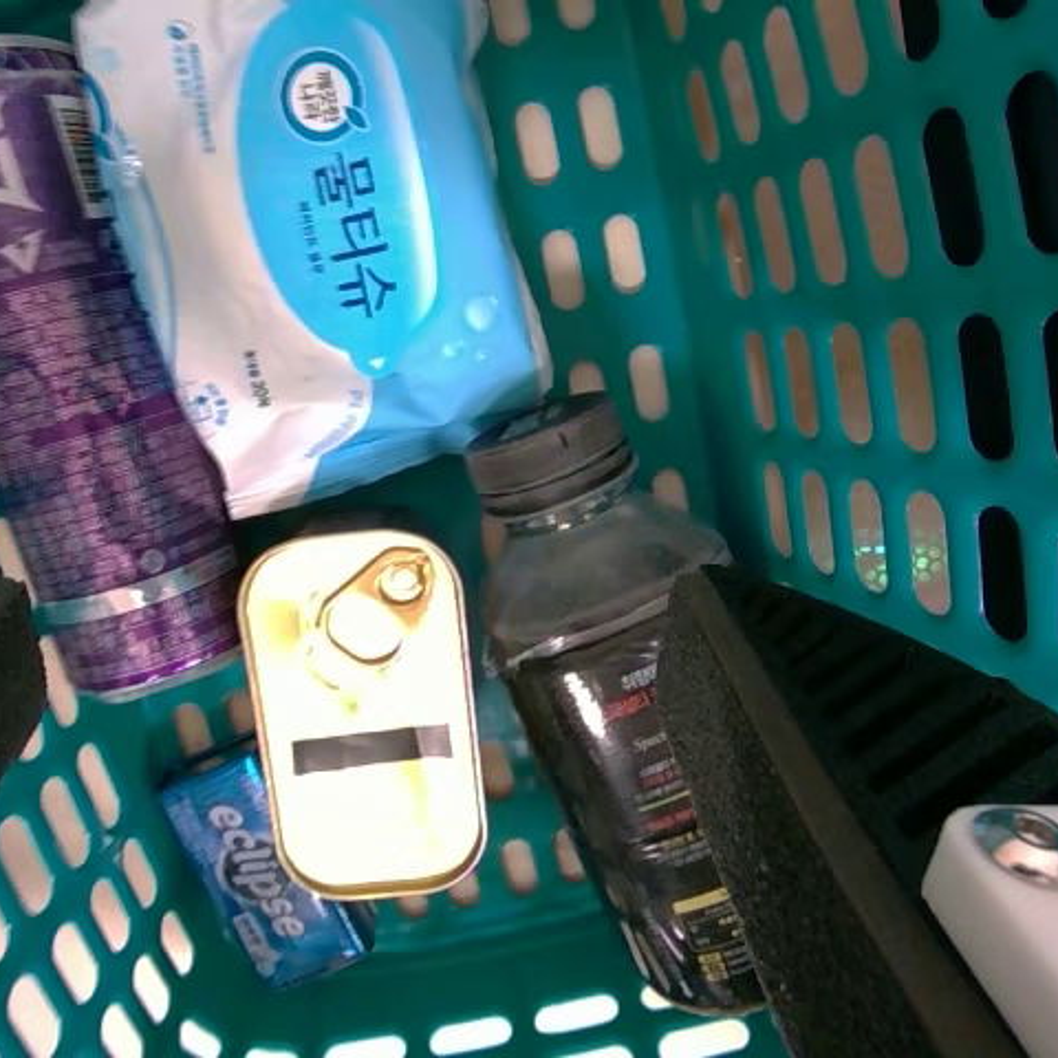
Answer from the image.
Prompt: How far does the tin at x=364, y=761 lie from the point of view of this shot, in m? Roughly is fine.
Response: 0.23 m

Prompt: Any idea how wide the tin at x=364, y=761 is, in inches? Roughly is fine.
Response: 2 in

